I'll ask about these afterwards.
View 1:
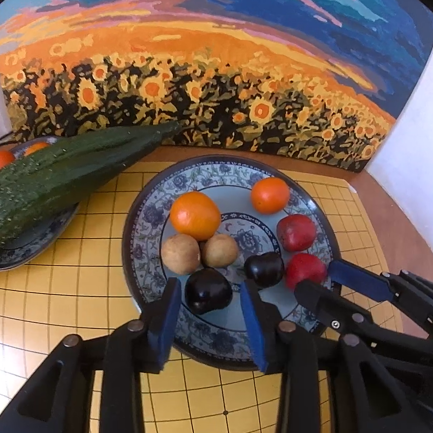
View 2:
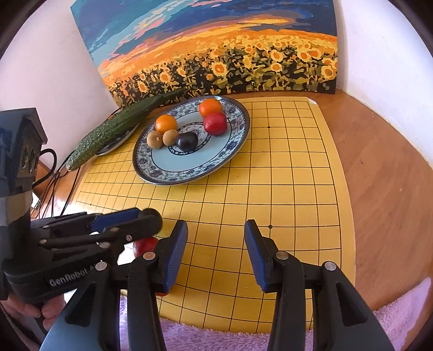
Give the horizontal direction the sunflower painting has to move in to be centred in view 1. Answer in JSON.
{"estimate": "left"}
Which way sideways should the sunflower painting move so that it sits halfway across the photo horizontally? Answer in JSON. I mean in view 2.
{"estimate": "right"}
